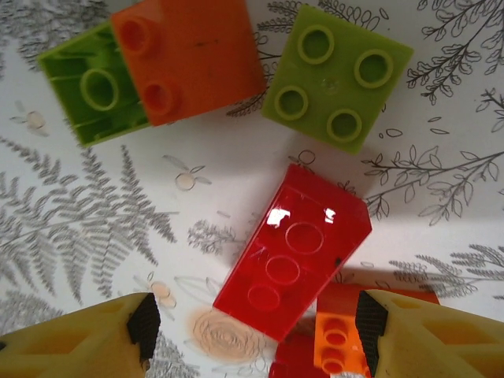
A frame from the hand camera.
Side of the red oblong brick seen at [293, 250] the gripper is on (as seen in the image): left
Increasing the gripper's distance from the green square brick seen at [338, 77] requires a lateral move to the left.
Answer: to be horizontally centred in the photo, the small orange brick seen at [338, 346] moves left.
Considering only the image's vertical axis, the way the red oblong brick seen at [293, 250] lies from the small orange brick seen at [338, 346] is up.
